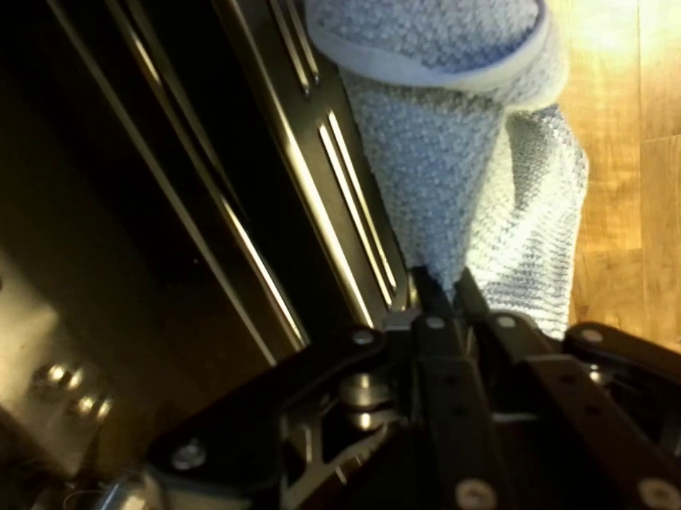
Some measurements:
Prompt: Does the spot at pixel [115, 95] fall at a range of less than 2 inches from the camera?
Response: no

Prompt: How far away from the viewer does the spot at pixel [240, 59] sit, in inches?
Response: 6.6 inches

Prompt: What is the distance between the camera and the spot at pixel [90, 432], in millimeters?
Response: 644 millimeters

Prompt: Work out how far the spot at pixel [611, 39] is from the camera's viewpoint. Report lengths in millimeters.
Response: 922 millimeters

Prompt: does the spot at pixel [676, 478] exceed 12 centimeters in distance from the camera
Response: no

